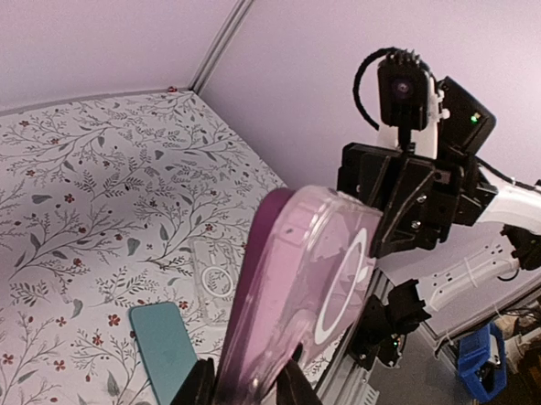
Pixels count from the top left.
After exchanging the positions of the cased pink phone at pixel (312, 217) and the teal phone at pixel (169, 358), would the camera see the teal phone at pixel (169, 358) as the nearer of the two?
Answer:
yes
If a person has spotted the cased pink phone at pixel (312, 217), is looking rightward in the picture the right advice for finding the teal phone at pixel (169, 358)?
Answer:
no
In the picture, if the teal phone at pixel (169, 358) slid a little to the right, would the sideways gap between the teal phone at pixel (169, 358) and the cased pink phone at pixel (312, 217) widen?
Answer:
no
